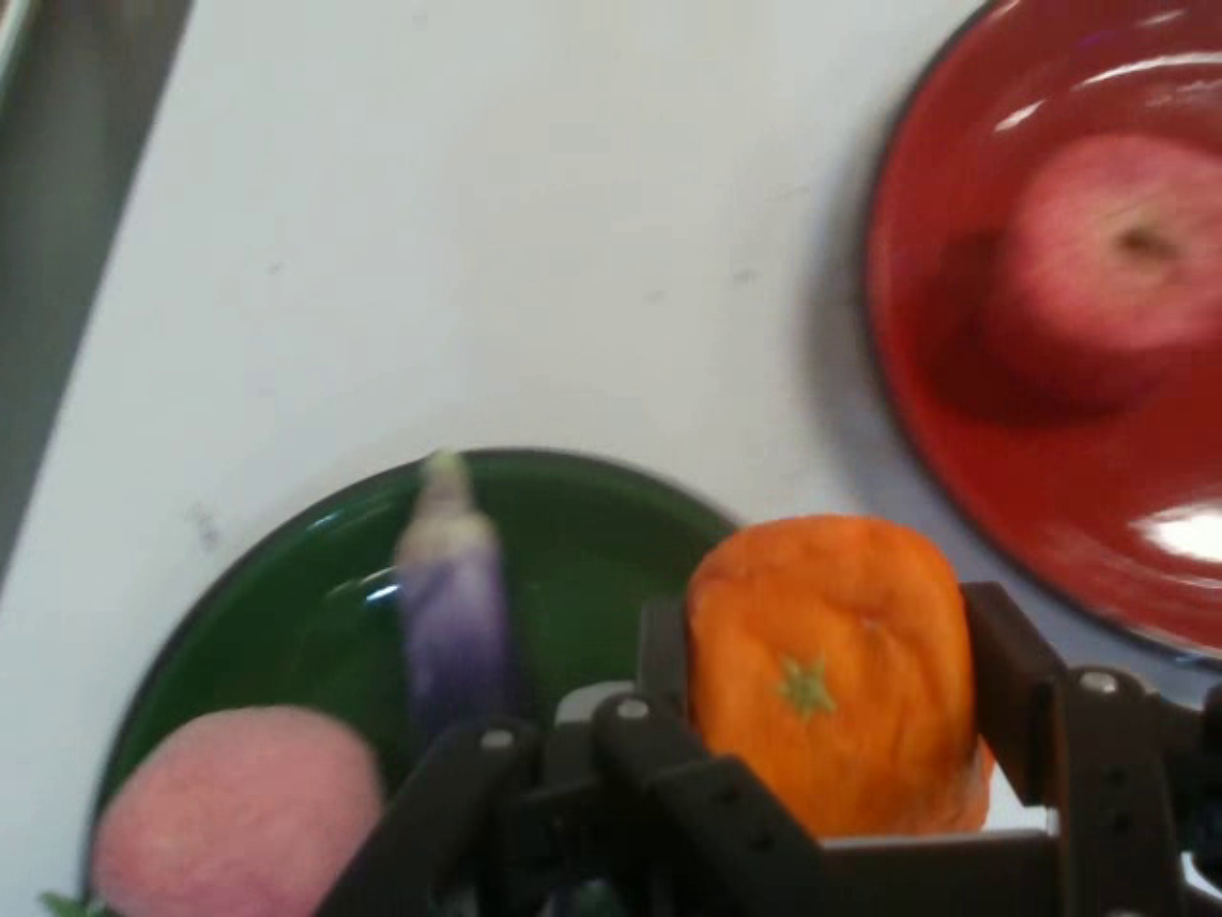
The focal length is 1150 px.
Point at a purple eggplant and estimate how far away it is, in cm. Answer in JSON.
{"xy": [453, 608], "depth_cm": 32.5}
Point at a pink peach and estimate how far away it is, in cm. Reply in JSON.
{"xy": [233, 812], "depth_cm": 29.0}
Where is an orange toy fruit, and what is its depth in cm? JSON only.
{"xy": [835, 673], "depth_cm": 16.0}
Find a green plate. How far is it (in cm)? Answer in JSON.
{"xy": [592, 526], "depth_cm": 35.0}
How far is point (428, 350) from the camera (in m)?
0.381
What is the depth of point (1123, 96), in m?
0.389
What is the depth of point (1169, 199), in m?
0.322
